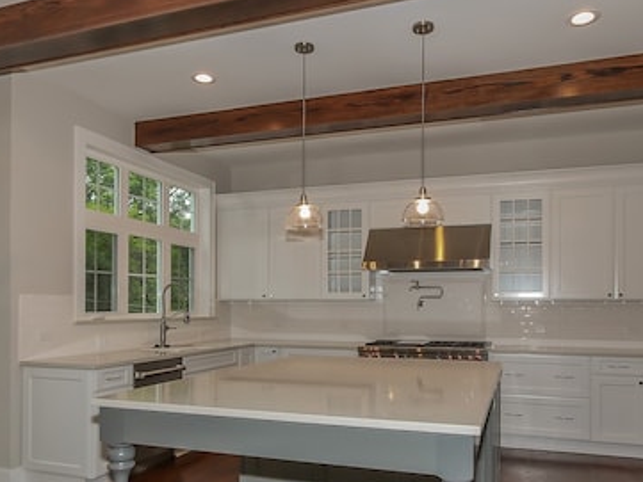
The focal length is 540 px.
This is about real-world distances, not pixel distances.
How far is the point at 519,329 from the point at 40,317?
4083 mm

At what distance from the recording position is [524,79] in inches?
144

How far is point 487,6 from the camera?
9.49 feet

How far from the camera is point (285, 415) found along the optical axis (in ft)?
5.96

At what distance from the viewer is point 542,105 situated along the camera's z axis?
369cm

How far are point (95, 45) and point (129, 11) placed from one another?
38 centimetres

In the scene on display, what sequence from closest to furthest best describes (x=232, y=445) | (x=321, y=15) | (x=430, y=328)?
1. (x=232, y=445)
2. (x=321, y=15)
3. (x=430, y=328)

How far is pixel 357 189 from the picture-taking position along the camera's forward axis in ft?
17.8

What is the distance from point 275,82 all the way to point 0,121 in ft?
6.09

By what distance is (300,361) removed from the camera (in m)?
3.35

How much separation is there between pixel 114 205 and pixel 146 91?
103 cm

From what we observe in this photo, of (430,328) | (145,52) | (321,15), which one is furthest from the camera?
(430,328)

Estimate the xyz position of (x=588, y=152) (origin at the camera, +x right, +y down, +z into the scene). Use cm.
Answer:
(246, -80, 501)

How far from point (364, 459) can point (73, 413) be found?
245 cm

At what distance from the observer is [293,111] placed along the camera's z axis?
171 inches

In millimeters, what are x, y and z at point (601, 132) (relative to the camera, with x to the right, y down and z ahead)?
(2527, -963, 4932)

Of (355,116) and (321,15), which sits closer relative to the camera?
(321,15)

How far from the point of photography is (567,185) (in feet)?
15.6

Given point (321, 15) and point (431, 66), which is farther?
point (431, 66)

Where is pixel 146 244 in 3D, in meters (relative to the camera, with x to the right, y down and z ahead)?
(-1.59, 0.05, 4.98)

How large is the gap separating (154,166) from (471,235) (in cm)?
295

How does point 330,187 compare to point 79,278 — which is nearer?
point 79,278

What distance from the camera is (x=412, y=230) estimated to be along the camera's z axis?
16.8ft
